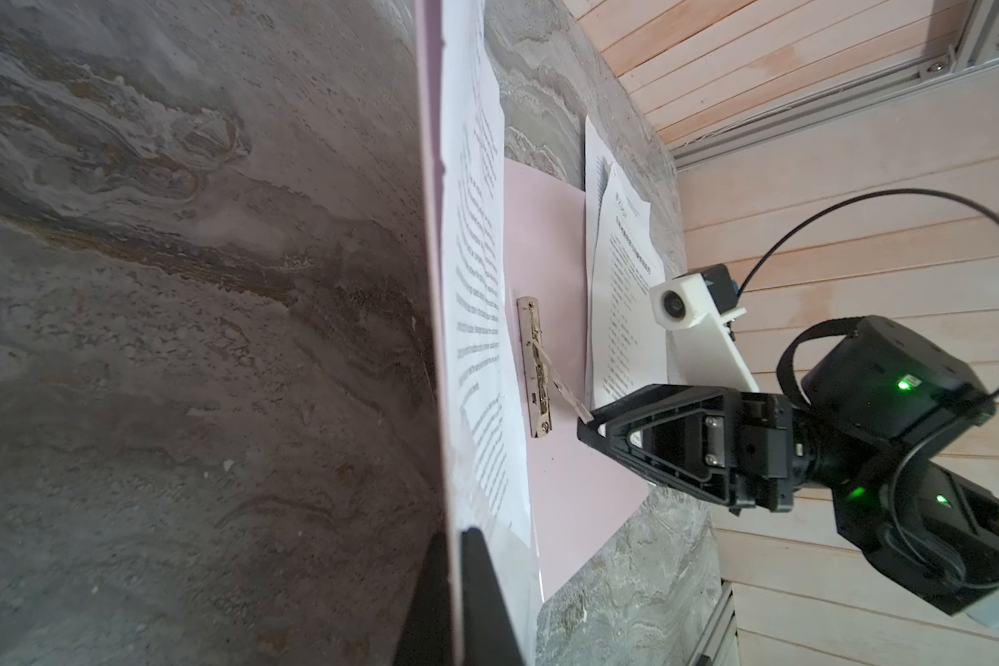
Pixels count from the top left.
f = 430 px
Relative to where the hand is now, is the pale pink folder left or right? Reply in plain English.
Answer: Right, I think.
